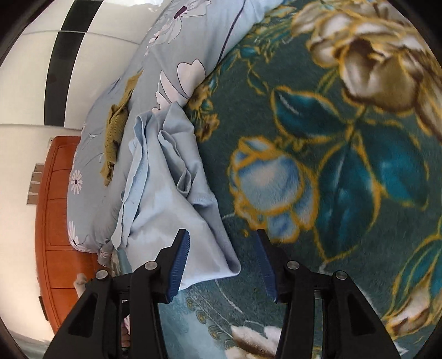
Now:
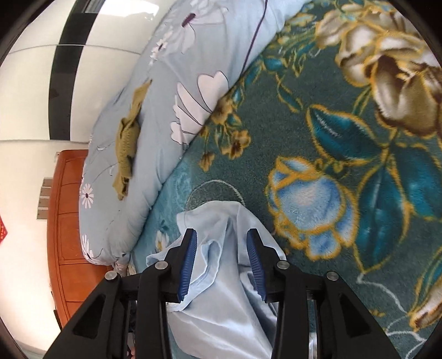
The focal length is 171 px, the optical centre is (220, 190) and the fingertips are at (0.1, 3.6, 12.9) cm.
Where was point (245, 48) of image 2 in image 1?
[222, 38]
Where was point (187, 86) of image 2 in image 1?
[168, 74]
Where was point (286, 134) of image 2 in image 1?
[251, 115]
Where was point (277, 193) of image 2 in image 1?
[238, 173]
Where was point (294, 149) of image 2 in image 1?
[257, 129]
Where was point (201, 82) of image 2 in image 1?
[180, 70]
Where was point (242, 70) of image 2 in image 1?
[219, 58]
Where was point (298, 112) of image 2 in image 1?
[263, 95]
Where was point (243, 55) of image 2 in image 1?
[220, 45]
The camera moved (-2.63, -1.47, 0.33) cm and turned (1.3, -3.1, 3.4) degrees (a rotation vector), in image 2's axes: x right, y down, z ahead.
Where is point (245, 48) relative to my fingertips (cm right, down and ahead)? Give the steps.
In image 1: (222, 38)
Lens distortion: too large to triangulate
Estimated depth ≈ 13.1 cm
Right of the camera ≈ 2.6 cm
Down from the camera ≈ -14.9 cm
From the fingertips = (right, down, depth) - fingertips = (2.6, -14.9, 13.1) - (0.1, 3.6, 12.9) = (2.5, -18.5, 0.2) cm
Would closing now pinch that exact spot? no
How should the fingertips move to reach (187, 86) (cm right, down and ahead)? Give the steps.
In image 1: (168, 74)
Lens distortion: too large to triangulate
Estimated depth ≈ 17.8 cm
Right of the camera ≈ -4.1 cm
Down from the camera ≈ -12.8 cm
From the fingertips = (right, down, depth) - fingertips = (-4.1, -12.8, 17.8) - (0.1, 3.6, 12.9) = (-4.2, -16.4, 4.9) cm
Would closing now pinch that exact spot? no
